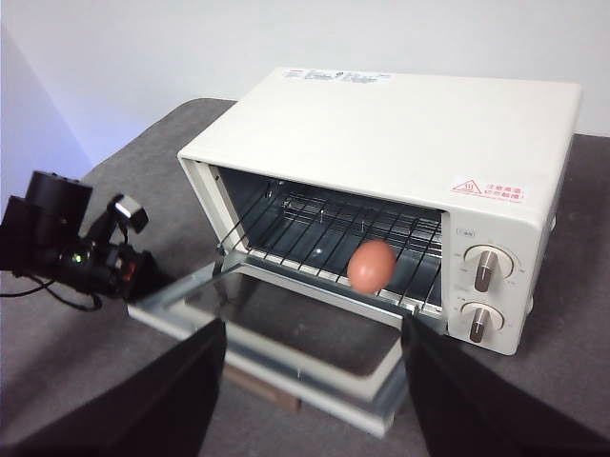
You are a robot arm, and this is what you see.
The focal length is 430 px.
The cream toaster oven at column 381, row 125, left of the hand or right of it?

Right.

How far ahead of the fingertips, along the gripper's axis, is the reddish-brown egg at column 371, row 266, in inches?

Approximately 11.0 inches.

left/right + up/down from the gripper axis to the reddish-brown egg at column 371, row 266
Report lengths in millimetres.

Right by 58 millimetres and down by 119 millimetres.

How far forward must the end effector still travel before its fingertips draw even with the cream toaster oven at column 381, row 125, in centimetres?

Approximately 32.8 centimetres.

